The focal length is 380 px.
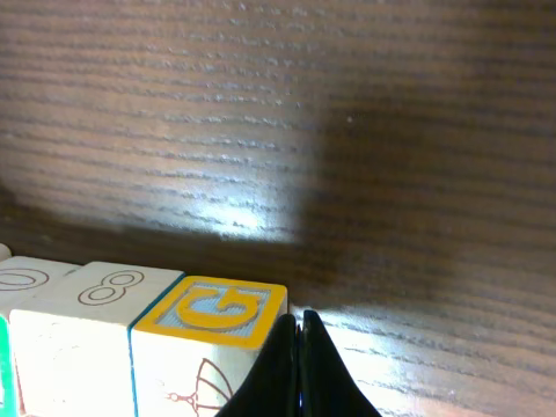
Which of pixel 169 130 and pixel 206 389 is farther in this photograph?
pixel 169 130

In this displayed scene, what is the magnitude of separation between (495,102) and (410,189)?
1.10 inches

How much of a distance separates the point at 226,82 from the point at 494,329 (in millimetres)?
96

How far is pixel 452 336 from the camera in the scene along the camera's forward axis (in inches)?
3.95

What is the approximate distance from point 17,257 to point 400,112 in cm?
12.1

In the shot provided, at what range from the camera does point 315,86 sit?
0.094m

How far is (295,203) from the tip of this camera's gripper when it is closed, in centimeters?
3.6

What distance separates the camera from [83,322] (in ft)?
0.279

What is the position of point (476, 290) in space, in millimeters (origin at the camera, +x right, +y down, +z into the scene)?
(52, 21, 96)

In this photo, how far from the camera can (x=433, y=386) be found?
0.104 metres

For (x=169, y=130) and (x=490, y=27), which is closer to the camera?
(x=490, y=27)

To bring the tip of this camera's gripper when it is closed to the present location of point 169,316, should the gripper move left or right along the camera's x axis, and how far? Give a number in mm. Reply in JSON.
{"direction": "left", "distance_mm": 28}

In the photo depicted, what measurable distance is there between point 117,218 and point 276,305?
55 millimetres

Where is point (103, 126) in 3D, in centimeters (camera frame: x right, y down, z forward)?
(-4.9, -2.3, 10.7)

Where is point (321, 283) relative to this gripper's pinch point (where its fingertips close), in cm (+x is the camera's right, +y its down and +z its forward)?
(0.9, -1.4, 0.9)

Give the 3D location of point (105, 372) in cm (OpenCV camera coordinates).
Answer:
(-3.9, 3.7, 8.7)

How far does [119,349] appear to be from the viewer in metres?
0.084

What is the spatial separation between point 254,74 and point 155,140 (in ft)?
0.109

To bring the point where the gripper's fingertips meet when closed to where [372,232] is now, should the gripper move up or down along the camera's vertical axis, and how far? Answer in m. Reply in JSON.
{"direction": "up", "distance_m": 0.028}

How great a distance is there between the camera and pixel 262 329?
8.5 cm

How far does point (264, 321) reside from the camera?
0.088 meters

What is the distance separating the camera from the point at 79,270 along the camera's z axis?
0.110 meters

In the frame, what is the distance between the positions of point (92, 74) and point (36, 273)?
58 mm

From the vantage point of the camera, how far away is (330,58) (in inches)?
3.61
